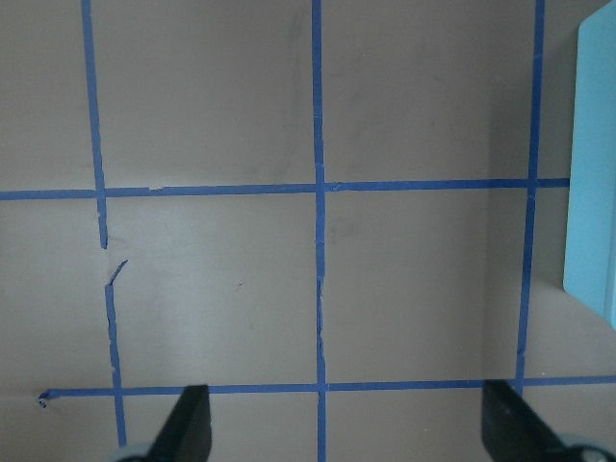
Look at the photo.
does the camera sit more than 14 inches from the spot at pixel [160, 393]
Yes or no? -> Yes
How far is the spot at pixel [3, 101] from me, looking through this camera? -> 48.7 centimetres
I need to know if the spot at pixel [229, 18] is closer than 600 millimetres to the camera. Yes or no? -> Yes
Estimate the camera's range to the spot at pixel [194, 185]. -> 50.2 centimetres
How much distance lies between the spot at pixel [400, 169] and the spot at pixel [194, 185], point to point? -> 23.1 centimetres
